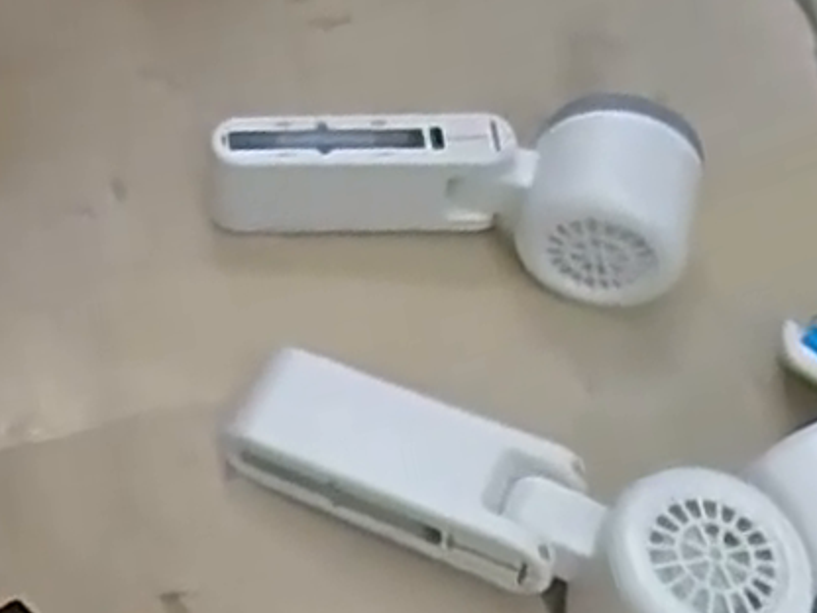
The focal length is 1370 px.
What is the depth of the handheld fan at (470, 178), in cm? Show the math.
Edge pixels: (209, 203), (697, 203)
Actual size: about 16.7 cm
Size in the image = 697 - 209 = 488 px
Depth = focal length * actual size / size in the image = 1370 * 16.7 / 488 = 46.9 cm
